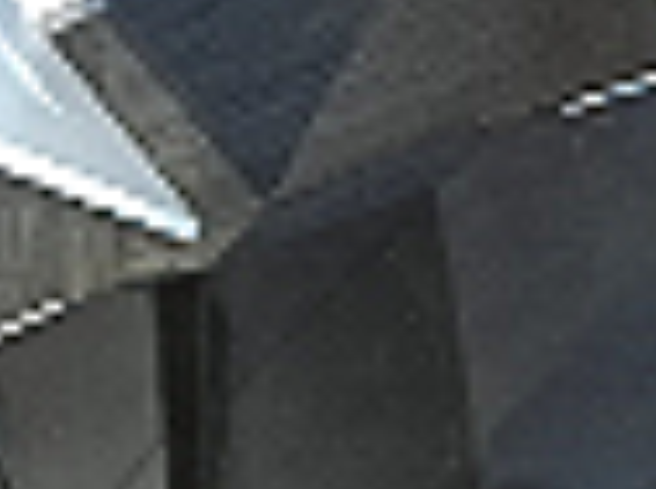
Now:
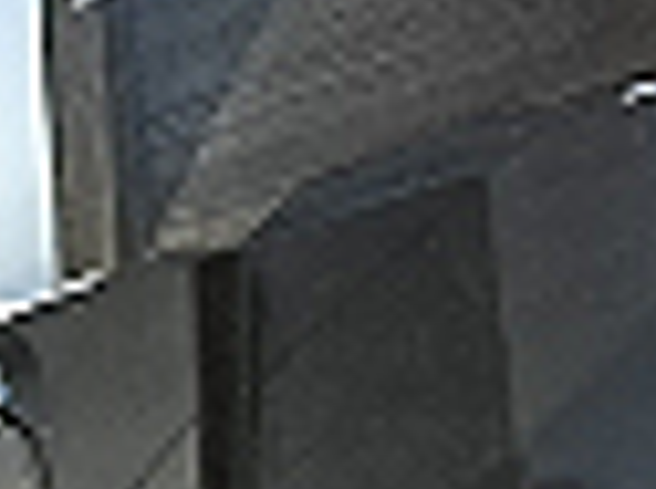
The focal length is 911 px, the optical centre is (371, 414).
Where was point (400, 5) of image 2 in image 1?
[351, 32]
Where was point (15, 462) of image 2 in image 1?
out of view
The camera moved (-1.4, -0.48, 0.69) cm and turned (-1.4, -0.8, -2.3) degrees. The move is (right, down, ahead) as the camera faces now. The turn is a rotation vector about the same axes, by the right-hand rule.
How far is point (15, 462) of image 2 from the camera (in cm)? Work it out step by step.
In image 1: out of view, so can't triangulate
Depth by eye ≈ 59.2 cm
